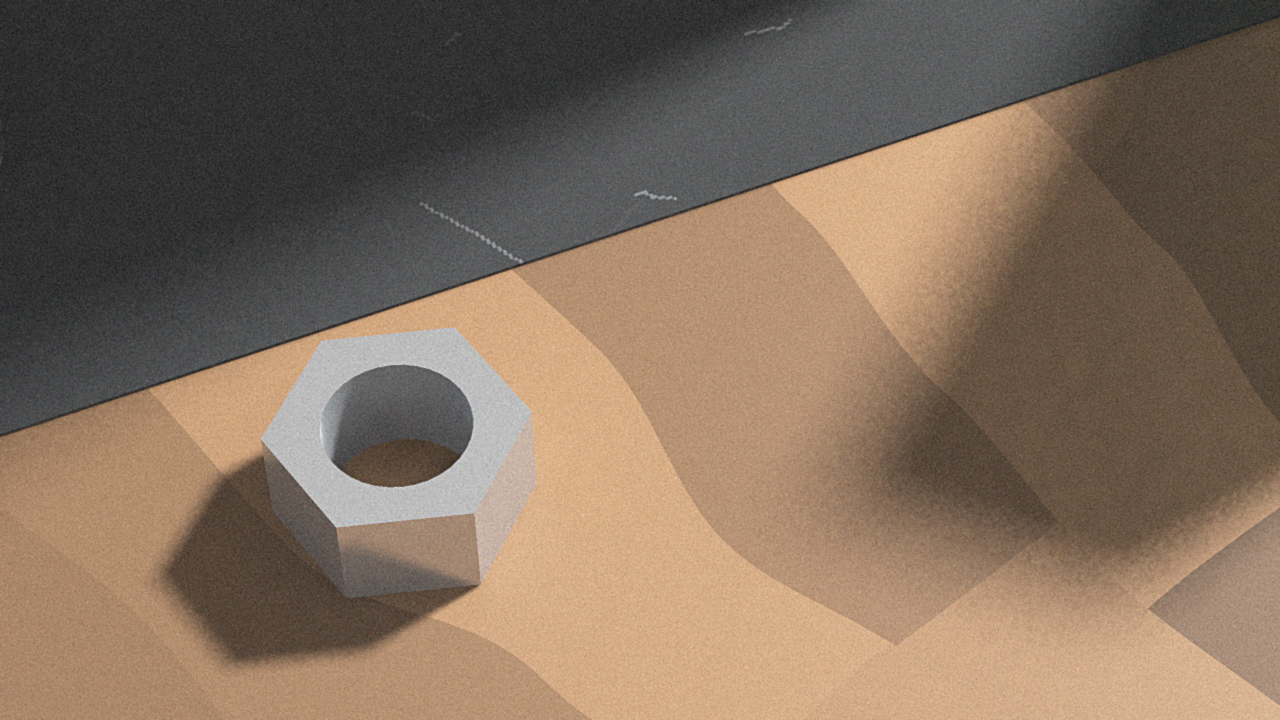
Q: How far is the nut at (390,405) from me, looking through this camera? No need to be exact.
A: About 20 in.
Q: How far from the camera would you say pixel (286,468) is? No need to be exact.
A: About 19 in.
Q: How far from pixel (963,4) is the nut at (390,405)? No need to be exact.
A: About 5 in.
